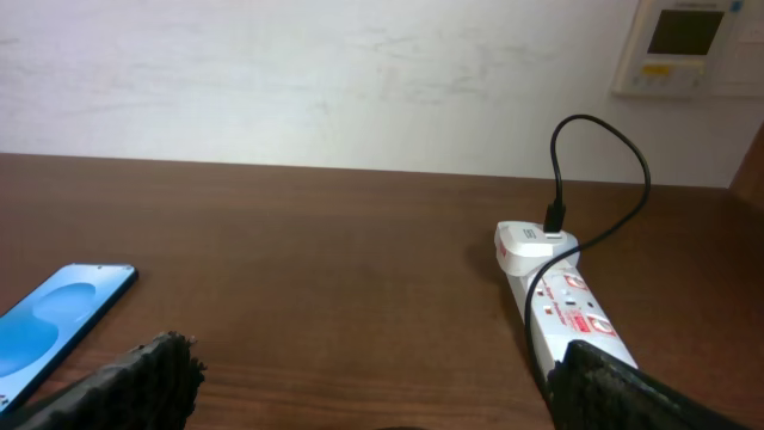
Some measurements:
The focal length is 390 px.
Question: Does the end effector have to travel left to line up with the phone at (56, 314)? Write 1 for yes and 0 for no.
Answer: 1

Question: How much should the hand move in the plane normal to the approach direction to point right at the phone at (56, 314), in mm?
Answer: left: 267, then down: 136

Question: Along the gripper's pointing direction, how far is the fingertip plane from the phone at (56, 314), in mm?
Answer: 179

